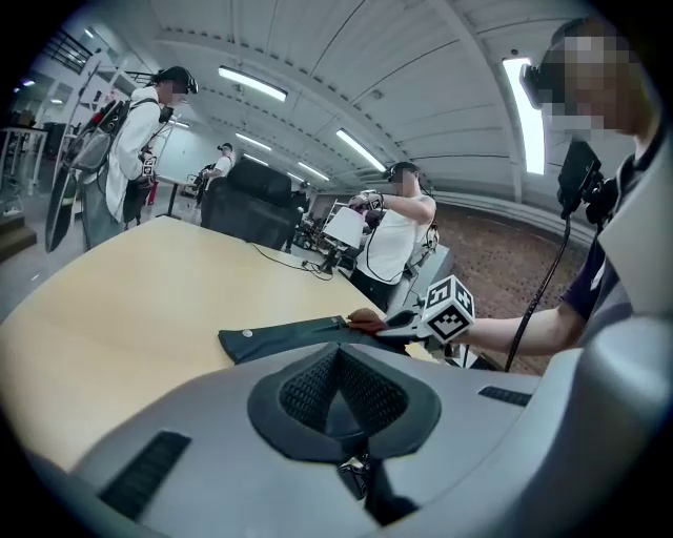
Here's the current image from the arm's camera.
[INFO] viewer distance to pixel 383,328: 325 millimeters
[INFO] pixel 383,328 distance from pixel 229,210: 877 millimeters
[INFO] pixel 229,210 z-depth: 714 millimeters
